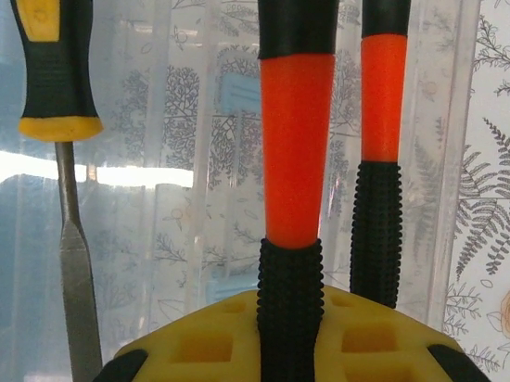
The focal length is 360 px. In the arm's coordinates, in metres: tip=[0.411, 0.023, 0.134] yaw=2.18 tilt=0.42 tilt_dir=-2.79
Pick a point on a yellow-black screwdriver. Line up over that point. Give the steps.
Yellow-black screwdriver: pixel (51, 38)
Where the gripper would land: (285, 306)
Gap right in the picture: about -0.053 m
Gap up in the picture: about 0.066 m
Picture right, in the arm's axes = (cos(yaw), sin(yaw)) = (cos(2.18), sin(2.18)) = (-0.572, 0.820)
Picture up, in the arm's axes = (-sin(yaw), cos(yaw)) = (-0.820, -0.572)
Move = gap right * picture right + gap up * picture up = -0.053 * (-0.572, 0.820) + 0.066 * (-0.820, -0.572) = (-0.024, -0.081) m
Goal = tip + move = (0.411, 0.023) + (-0.024, -0.081) = (0.387, -0.058) m
Length of the move = sqrt((-0.024)^2 + (-0.081)^2) = 0.084 m
Already lined up (within 0.02 m)? 0.084 >= 0.02, so no
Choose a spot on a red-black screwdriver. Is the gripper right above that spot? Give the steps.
Red-black screwdriver: pixel (295, 132)
Where the gripper would land: (285, 306)
Gap right in the picture: about -0.002 m
Gap up in the picture: about 0.043 m
Picture right, in the arm's axes = (cos(yaw), sin(yaw)) = (cos(2.18), sin(2.18)) = (-0.572, 0.820)
Picture up, in the arm's axes = (-sin(yaw), cos(yaw)) = (-0.820, -0.572)
Move = gap right * picture right + gap up * picture up = -0.002 * (-0.572, 0.820) + 0.043 * (-0.820, -0.572) = (-0.034, -0.026) m
Goal = tip + move = (0.411, 0.023) + (-0.034, -0.026) = (0.377, -0.003) m
Length of the move = sqrt((-0.034)^2 + (-0.026)^2) = 0.043 m
Lined up (within 0.02 m)? 0.043 >= 0.02, so no
